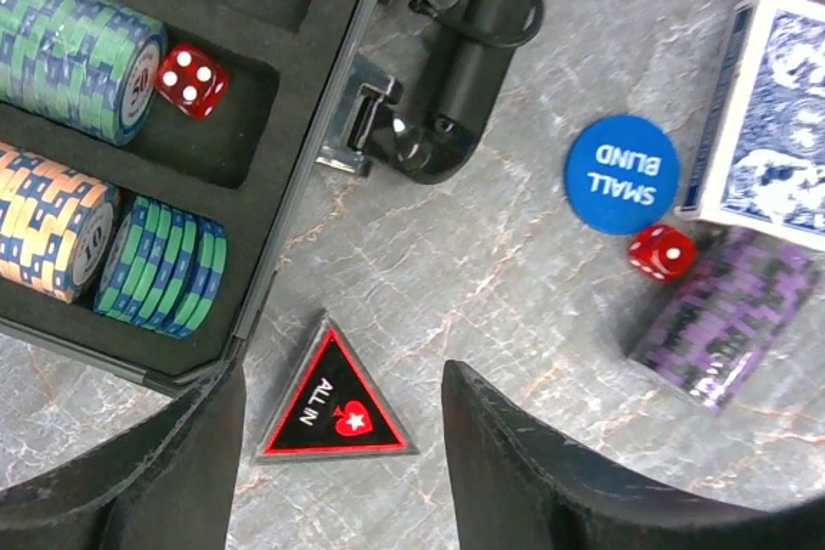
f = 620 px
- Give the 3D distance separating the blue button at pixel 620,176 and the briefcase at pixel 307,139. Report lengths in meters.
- The blue button at pixel 620,176 and the briefcase at pixel 307,139 are 0.137 meters apart.
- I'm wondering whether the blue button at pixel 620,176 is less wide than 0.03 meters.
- Nope
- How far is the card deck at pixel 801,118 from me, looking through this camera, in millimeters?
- In camera coordinates, the card deck at pixel 801,118 has a depth of 240 millimeters.
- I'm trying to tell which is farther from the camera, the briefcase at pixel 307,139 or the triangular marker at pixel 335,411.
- Of the briefcase at pixel 307,139 and the triangular marker at pixel 335,411, the more distant from the viewpoint is the triangular marker.
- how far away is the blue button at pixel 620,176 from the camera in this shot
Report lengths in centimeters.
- From the viewpoint of this photo, the blue button at pixel 620,176 is 25.3 centimeters away.
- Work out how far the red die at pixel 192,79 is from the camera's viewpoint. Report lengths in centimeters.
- The red die at pixel 192,79 lies at roughly 19.5 centimeters from the camera.
